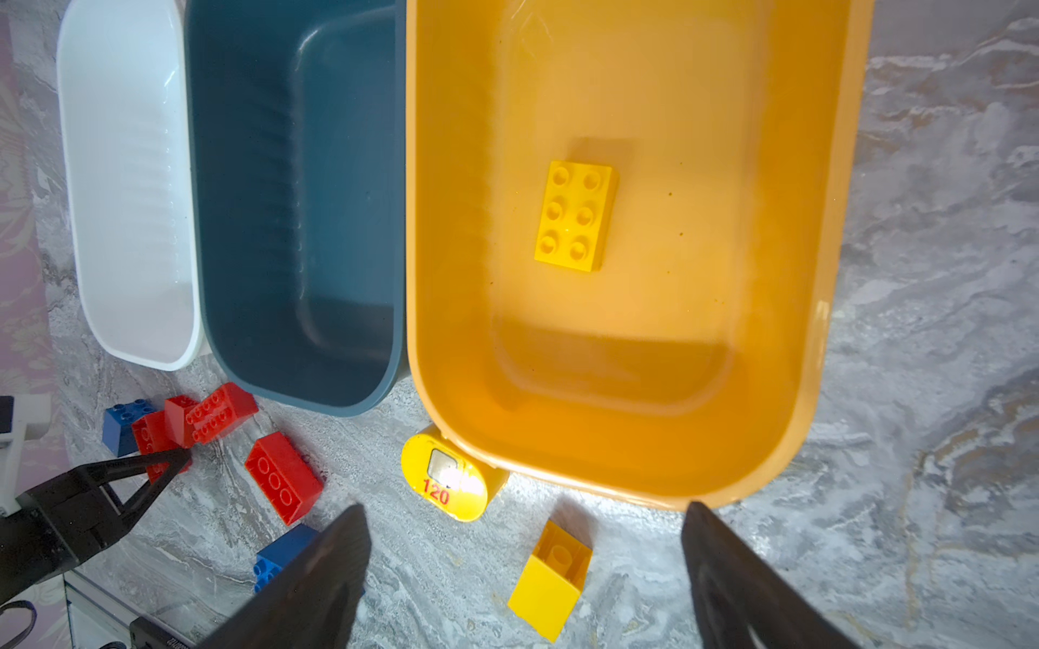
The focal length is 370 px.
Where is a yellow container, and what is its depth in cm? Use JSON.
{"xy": [629, 382], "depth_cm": 20.1}
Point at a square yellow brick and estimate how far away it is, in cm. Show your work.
Position in the image: (582, 185)
Edge pixels: (541, 208), (609, 221)
Span in pixels = sqrt((609 - 541)^2 + (221 - 208)^2) = 69 px
Real span ≈ 3.4 cm
Distance = focal length * real span / span in pixels = 370 * 3.4 / 69 = 18.2 cm
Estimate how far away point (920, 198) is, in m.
0.15
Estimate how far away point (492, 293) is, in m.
0.22
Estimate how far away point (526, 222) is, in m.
0.21
